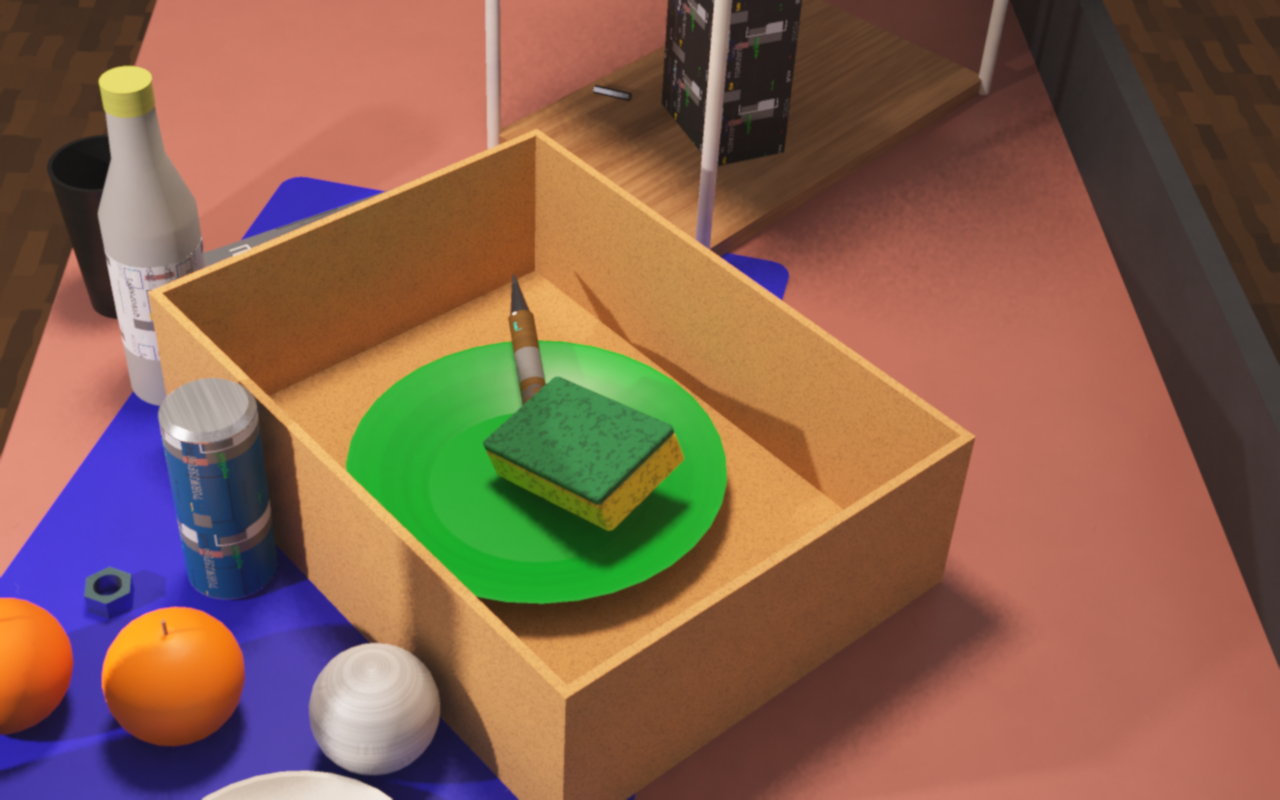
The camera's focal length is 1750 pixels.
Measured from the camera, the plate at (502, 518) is 42.7 in away.
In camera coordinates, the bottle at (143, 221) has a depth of 41.8 in.
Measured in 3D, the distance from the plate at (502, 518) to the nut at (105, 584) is 9.4 in.
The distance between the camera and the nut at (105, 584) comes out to 40.6 in.
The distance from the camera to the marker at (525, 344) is 45.6 in.
